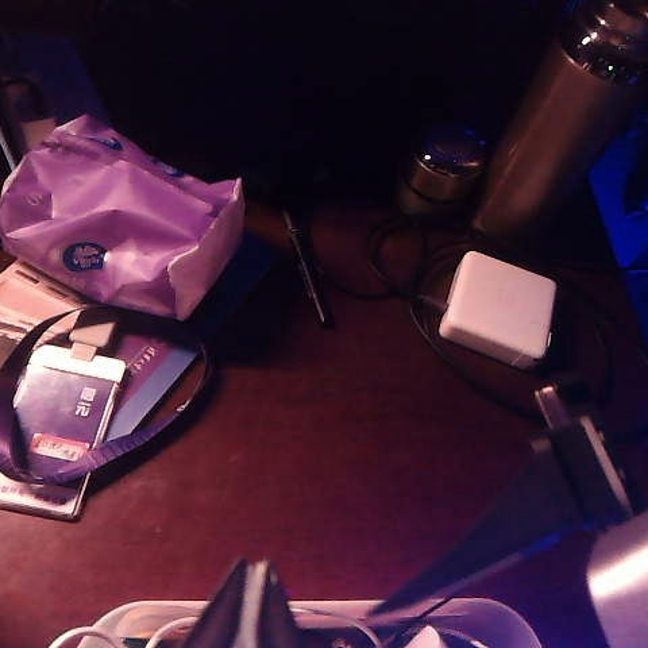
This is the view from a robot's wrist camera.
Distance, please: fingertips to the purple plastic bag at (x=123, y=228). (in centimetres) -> around 33.0 centimeters
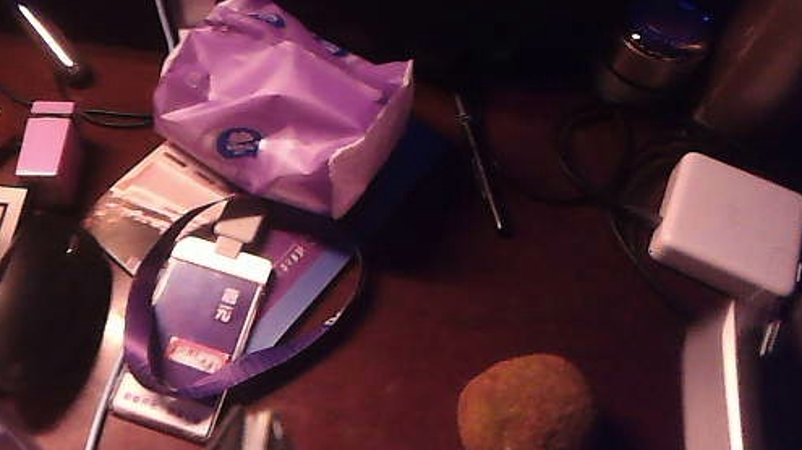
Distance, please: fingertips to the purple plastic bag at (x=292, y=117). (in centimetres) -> around 32.9 centimeters
